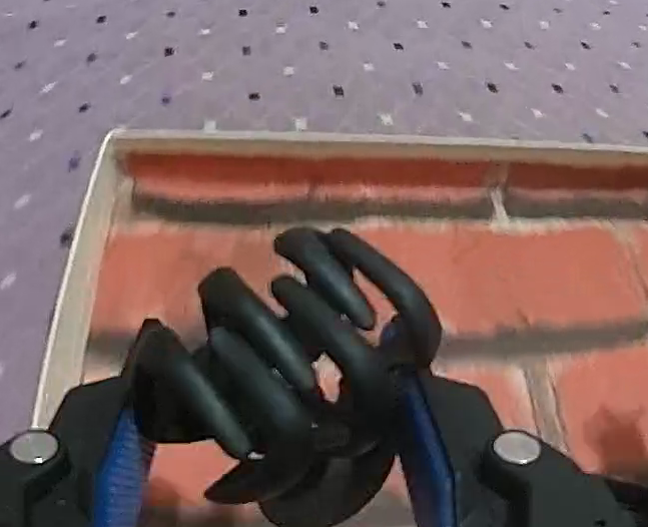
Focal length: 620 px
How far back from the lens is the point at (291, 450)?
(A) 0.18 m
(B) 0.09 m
B
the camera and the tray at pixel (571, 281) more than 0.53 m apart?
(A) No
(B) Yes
A
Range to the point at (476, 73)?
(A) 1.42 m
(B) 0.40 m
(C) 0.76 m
B
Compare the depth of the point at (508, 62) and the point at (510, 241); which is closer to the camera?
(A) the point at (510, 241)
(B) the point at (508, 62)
A
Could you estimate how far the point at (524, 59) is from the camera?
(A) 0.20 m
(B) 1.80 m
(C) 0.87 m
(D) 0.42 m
D
